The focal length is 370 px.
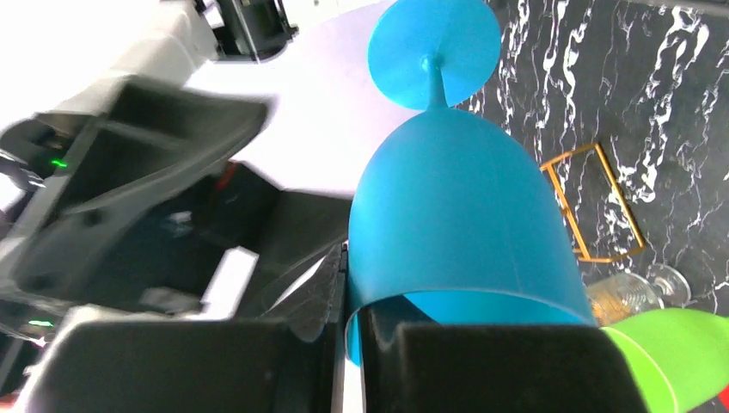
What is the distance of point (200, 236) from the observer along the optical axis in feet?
0.693

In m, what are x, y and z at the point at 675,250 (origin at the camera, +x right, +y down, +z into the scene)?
(0.381, 0.049, 0.441)

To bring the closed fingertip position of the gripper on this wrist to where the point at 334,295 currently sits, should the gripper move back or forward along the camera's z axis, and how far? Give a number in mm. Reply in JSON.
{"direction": "back", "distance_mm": 55}

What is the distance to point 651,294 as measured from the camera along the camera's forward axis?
0.435m

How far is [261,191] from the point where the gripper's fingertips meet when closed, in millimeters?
103

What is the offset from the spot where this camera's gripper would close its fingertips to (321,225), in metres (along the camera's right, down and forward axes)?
(-0.018, -0.009, 0.061)

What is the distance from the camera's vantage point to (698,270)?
1.378ft

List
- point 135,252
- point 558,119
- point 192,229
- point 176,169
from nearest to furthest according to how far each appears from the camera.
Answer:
point 176,169
point 135,252
point 192,229
point 558,119

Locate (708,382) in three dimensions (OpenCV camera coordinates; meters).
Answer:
(0.289, 0.142, 0.303)

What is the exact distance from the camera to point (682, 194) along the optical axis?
1.329 ft

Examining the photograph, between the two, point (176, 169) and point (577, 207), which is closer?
point (176, 169)

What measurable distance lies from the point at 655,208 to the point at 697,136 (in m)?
0.108

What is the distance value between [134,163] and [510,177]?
0.141 metres

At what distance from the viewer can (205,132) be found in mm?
144

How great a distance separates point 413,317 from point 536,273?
33mm

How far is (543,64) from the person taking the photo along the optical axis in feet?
1.773

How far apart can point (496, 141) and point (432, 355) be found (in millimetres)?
103

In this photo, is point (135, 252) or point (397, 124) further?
point (397, 124)

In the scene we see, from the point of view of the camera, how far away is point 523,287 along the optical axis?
8.6 cm

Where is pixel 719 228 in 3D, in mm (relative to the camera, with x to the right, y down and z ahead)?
(375, 19, 380)

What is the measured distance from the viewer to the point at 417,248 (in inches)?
3.76

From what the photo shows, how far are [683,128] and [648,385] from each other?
0.257m

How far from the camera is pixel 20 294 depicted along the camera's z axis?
0.504 ft

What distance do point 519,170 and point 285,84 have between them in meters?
0.730

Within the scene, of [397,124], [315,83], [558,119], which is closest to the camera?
[558,119]

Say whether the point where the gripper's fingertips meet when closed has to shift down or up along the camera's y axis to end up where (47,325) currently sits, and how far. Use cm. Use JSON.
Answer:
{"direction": "down", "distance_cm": 4.4}
